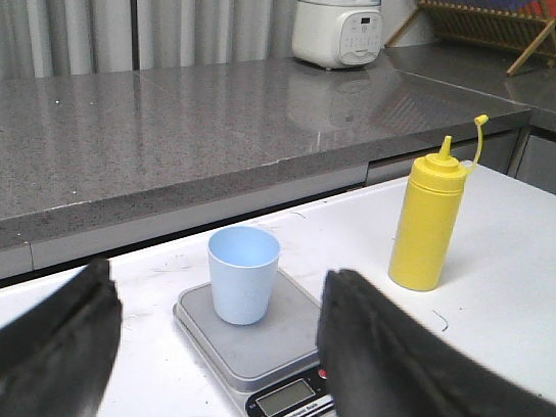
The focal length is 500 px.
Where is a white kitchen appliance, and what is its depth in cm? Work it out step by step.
Pixel: (338, 25)
Edges: (296, 13), (380, 16)
Size in the image = sqrt((380 - 296)^2 + (16 - 13)^2) = 84 px
Actual size ≈ 21.8 cm
Depth = focal length * actual size / size in the image = 500 * 21.8 / 84 = 129.8 cm
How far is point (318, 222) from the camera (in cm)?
80.5
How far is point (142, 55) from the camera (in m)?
1.273
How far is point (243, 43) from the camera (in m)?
1.430
